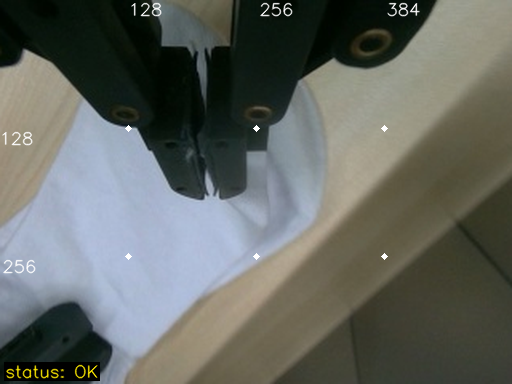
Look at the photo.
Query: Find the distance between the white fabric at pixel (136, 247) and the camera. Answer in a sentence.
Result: The estimated depth of the white fabric at pixel (136, 247) from the camera is 6.0in.
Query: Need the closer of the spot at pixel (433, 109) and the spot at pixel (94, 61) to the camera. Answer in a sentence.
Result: Between the spot at pixel (433, 109) and the spot at pixel (94, 61), the one that comes first in depth is the spot at pixel (94, 61).
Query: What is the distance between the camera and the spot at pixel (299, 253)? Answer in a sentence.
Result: The spot at pixel (299, 253) appears at a camera distance of 5.9in.
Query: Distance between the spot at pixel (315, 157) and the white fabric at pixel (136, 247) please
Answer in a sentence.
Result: The real-world distance between the spot at pixel (315, 157) and the white fabric at pixel (136, 247) is approximately 3.4in.
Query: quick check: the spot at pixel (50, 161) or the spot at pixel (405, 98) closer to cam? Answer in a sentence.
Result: Between the spot at pixel (50, 161) and the spot at pixel (405, 98), the one closer to the camera is the spot at pixel (405, 98).
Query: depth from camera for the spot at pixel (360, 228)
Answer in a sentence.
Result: The camera depth at the spot at pixel (360, 228) is 5.6in.
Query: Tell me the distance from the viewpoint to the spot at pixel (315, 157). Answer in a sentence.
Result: The depth of the spot at pixel (315, 157) is 5.3in.
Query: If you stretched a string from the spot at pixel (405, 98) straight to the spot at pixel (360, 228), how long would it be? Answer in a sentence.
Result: The distance of the spot at pixel (405, 98) from the spot at pixel (360, 228) is about 2.0in.
